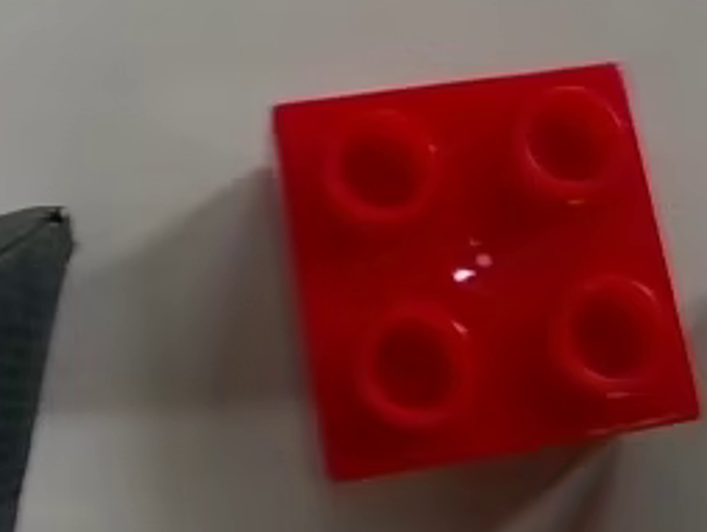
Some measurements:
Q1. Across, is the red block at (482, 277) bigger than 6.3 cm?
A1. Nope.

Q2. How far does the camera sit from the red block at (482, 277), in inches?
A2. Looks like 3.6 in.

